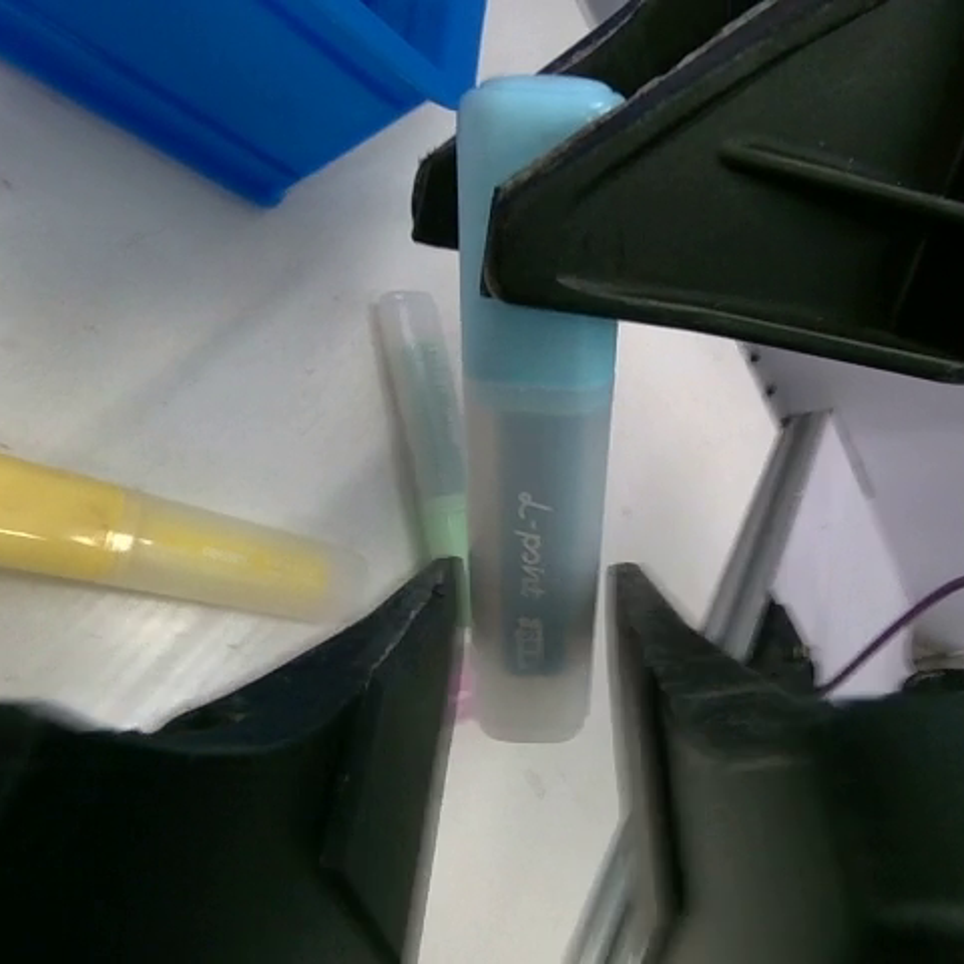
<question>Told to pick the object farther left in the photo, which should the robot choose: the green highlighter at (412, 340) or the yellow highlighter at (11, 513)?</question>
<answer>The yellow highlighter.</answer>
<question>Someone told to hand over the left one of the green highlighter at (412, 340) and the yellow highlighter at (11, 513), as seen in this photo, gives the green highlighter at (412, 340). Was that wrong?</question>
<answer>Yes.</answer>
<question>If a grayscale depth render shows close things white and distant things black, which would be whiter, the yellow highlighter at (11, 513) or the green highlighter at (412, 340)?</question>
<answer>The yellow highlighter.</answer>
<question>Using a depth slice that isolates whichever of the green highlighter at (412, 340) and the yellow highlighter at (11, 513) is nearer, would the slice exclude the yellow highlighter at (11, 513)?</question>
<answer>No.</answer>
